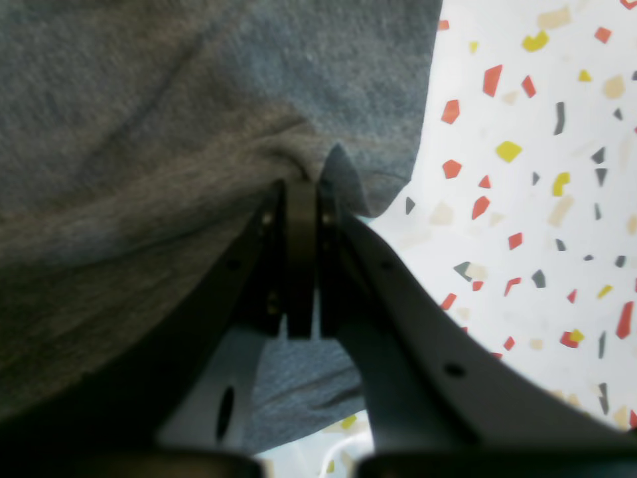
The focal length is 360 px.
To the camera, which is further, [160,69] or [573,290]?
[573,290]

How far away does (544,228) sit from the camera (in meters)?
0.185

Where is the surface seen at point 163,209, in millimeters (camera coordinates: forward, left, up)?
(128, 56, 11)

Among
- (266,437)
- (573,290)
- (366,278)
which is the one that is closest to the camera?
(366,278)

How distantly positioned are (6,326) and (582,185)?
259 millimetres

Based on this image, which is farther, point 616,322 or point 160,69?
point 616,322

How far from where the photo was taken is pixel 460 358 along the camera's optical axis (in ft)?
0.200

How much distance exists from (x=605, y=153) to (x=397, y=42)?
0.414 feet

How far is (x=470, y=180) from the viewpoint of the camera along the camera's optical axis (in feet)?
0.570

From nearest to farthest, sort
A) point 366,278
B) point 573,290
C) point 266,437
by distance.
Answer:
point 366,278
point 266,437
point 573,290

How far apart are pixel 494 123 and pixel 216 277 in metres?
0.152

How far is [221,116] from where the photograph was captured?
13.2 centimetres

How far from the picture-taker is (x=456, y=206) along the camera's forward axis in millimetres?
174

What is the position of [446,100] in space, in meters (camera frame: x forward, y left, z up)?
(0.165, -0.057, 0.062)

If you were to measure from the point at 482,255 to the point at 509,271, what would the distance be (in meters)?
0.019

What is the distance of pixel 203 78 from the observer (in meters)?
0.128

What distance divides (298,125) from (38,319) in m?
0.120

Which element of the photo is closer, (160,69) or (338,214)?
(338,214)

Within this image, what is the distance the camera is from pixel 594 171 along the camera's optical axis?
0.186 metres

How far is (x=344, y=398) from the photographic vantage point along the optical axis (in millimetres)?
158

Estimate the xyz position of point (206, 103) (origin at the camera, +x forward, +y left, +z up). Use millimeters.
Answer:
(131, 41, 49)

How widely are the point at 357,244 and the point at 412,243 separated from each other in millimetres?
91

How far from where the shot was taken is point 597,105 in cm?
18.0
